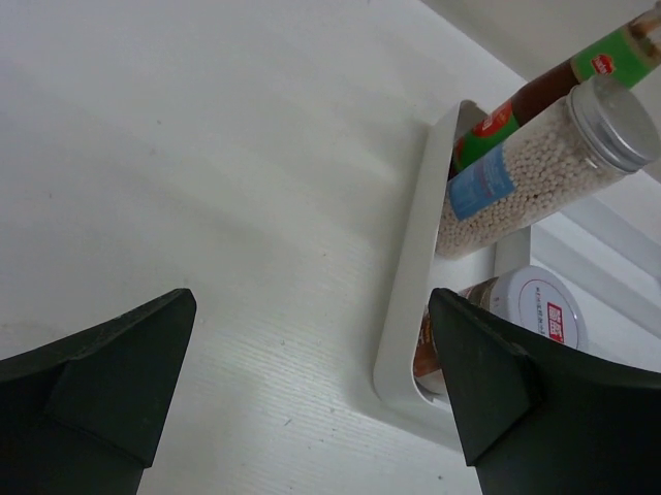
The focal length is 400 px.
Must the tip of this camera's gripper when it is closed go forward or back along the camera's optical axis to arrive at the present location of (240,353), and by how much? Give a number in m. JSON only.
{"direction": "forward", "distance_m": 0.082}

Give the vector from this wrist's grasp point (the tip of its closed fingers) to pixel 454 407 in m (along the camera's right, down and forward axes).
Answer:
(0.045, 0.031, -0.026)

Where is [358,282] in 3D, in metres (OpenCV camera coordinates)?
(0.025, 0.020, 0.285)

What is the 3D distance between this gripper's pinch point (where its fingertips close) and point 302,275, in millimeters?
118

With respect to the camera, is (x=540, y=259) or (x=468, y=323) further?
(x=540, y=259)

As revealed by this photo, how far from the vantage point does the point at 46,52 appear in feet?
0.81

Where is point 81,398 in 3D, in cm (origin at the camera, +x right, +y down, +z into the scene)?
(-5.1, 3.1, 8.4)

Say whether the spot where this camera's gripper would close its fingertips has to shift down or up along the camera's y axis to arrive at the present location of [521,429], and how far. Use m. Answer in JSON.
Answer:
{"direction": "down", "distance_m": 0.019}

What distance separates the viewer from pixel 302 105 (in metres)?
0.32

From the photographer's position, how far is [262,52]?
1.073ft

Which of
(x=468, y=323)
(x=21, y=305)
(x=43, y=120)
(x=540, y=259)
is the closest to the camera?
(x=468, y=323)

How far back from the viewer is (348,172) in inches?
12.56

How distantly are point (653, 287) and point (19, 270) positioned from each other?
0.59 m

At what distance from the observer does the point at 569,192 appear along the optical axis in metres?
0.24

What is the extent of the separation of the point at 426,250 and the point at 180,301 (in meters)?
0.18

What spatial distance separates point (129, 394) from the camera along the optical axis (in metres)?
0.10

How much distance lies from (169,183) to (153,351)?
15.8 cm

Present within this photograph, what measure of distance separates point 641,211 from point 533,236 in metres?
0.29

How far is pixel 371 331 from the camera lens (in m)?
0.27

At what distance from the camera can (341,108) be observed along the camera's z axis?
0.34 m

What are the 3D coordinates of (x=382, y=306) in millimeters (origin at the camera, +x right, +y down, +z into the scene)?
(42, 38, 286)

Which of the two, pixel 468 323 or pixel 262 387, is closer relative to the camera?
pixel 468 323

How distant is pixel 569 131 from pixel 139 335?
0.23 m

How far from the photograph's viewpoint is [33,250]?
20.5 centimetres

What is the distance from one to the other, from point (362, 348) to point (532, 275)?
113 mm

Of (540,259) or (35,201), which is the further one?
(540,259)

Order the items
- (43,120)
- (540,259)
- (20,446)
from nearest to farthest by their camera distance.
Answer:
(20,446) → (43,120) → (540,259)
